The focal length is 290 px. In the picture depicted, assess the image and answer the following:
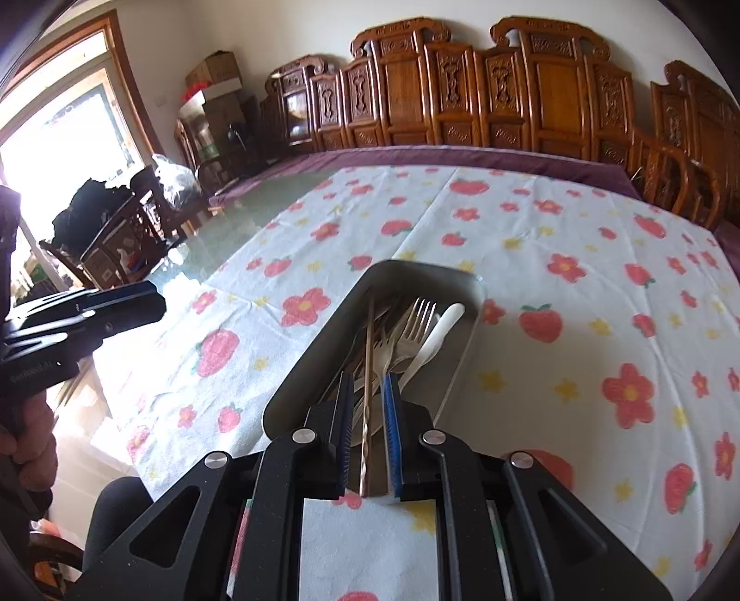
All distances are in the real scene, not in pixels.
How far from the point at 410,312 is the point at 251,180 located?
147.3 cm

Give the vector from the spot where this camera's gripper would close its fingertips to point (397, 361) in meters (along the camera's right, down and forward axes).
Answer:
(0.024, 0.006, 0.115)

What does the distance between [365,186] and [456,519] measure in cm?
64.1

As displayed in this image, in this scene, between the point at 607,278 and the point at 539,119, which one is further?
the point at 539,119

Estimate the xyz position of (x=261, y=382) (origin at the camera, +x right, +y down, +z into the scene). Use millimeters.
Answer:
(-116, 77, 288)

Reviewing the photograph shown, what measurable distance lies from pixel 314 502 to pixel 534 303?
290 mm

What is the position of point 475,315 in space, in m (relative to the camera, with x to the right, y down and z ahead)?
(0.108, 0.003, 0.272)

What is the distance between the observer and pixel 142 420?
28.1 centimetres

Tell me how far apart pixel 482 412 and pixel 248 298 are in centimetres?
34.9

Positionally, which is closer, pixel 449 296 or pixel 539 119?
pixel 449 296

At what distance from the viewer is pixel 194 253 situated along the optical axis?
23.88 inches

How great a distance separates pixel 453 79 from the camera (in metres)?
0.882

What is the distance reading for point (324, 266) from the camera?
1.343 ft

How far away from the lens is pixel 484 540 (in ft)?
0.134

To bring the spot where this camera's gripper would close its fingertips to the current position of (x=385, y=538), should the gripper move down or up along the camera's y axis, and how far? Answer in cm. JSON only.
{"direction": "down", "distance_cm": 13.0}

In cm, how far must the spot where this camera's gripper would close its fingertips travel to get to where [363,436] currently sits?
9.6

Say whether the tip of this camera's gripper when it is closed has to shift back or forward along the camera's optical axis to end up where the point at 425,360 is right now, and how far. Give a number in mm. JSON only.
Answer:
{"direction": "forward", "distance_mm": 104}

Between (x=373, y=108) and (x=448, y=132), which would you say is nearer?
(x=448, y=132)

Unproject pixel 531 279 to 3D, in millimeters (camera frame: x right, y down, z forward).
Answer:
(194, -39, 298)

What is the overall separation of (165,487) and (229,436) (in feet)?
0.366

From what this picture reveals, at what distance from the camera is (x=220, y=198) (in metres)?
1.309

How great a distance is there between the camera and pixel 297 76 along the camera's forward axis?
3.978 ft

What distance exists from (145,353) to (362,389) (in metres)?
0.412

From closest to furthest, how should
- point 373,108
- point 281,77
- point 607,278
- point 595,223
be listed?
1. point 607,278
2. point 595,223
3. point 373,108
4. point 281,77

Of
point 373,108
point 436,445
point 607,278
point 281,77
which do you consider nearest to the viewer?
point 436,445

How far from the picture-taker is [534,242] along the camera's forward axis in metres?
0.342

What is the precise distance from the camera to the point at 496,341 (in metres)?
0.256
